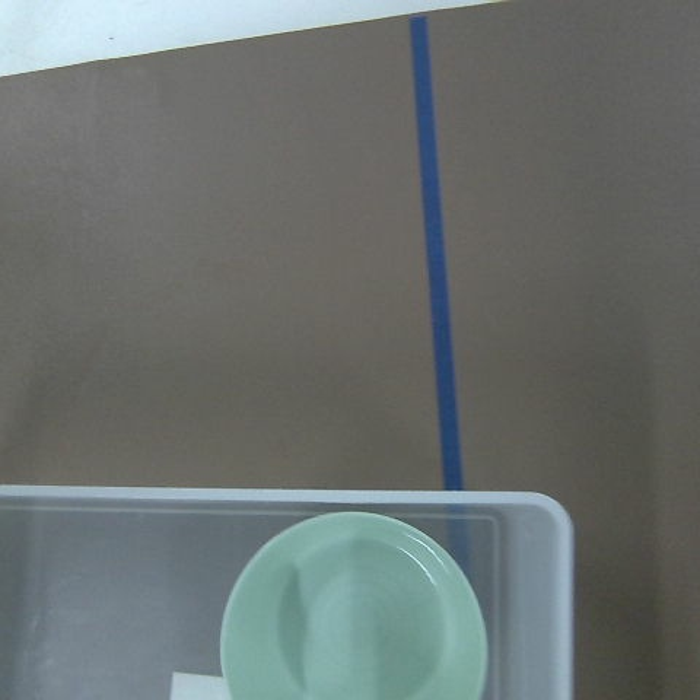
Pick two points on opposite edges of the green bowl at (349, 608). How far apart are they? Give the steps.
Physical size ≈ 12.1 cm
Edge pixels: (228, 605), (477, 605)
Size in the image = 477 − 228 = 249 px
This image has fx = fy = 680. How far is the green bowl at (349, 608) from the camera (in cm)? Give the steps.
Depth = focal length × physical size ÷ size in the image = 680 × 12.1 ÷ 249 = 33.0 cm
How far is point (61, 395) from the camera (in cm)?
37.5
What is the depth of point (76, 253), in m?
0.388
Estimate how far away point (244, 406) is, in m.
0.358
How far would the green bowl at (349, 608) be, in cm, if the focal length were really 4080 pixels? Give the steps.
Depth = focal length × physical size ÷ size in the image = 4080 × 12.1 ÷ 249 = 198.3 cm
